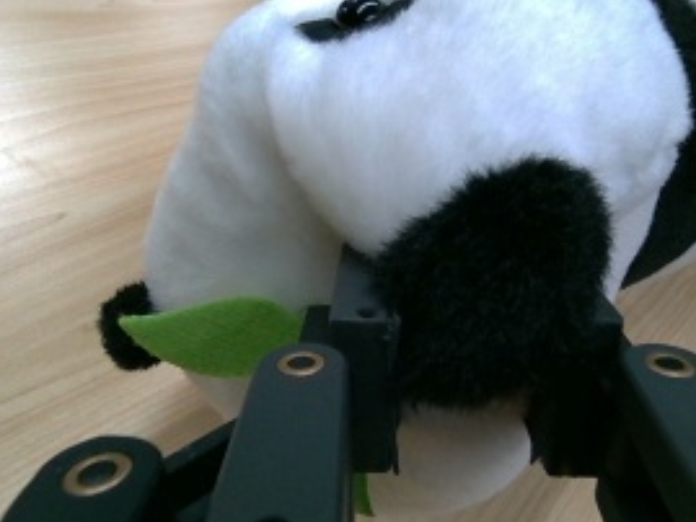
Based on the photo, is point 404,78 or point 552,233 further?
point 404,78

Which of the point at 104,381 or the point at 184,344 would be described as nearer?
the point at 184,344

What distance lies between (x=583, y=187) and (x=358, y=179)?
41mm

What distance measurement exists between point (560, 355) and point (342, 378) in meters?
0.032

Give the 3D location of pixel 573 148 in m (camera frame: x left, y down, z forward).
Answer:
(-0.034, -0.017, 0.083)

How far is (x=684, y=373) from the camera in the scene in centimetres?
6.8

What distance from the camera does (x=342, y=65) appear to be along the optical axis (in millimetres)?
104

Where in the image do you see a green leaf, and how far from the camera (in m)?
(213, 334), 0.129 m

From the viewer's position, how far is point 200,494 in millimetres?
70

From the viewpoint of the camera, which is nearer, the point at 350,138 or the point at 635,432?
the point at 635,432

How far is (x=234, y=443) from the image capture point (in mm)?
60

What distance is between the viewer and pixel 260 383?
0.070 m

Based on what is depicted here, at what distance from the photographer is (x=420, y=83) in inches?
3.82

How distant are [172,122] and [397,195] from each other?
0.842 ft

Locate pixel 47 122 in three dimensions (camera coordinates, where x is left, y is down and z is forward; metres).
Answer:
(0.148, -0.069, 0.291)

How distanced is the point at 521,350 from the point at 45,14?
382mm

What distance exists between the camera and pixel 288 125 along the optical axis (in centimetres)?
10.8

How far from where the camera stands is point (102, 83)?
32.3 centimetres
